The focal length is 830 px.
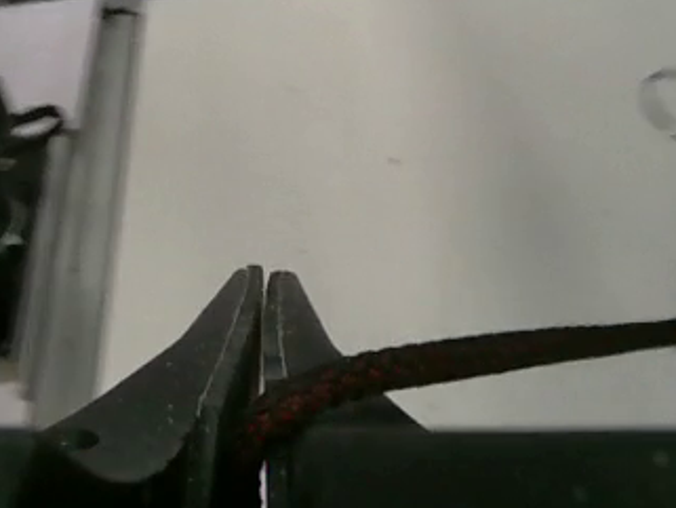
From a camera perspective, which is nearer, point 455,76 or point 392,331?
point 392,331

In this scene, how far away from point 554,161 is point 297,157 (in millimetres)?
185

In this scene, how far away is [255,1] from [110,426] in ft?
2.28

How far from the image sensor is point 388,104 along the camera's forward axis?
2.091ft

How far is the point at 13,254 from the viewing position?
574mm

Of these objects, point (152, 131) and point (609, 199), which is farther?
point (152, 131)

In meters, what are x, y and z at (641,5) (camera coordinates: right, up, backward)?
(0.253, 0.208, -0.687)

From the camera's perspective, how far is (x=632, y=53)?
0.65 meters

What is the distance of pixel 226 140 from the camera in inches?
24.63

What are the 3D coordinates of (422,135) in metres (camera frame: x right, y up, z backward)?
(0.062, 0.088, -0.615)

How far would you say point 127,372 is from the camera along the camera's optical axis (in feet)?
1.68

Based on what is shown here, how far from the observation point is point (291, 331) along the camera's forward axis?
113mm

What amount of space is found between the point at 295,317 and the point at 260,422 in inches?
1.48

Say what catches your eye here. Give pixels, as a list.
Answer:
- cable (573, 342)

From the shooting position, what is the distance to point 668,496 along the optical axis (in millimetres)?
35

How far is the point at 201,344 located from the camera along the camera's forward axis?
106 mm

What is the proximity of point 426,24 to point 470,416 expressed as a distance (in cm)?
35.5

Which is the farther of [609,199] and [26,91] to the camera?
[26,91]
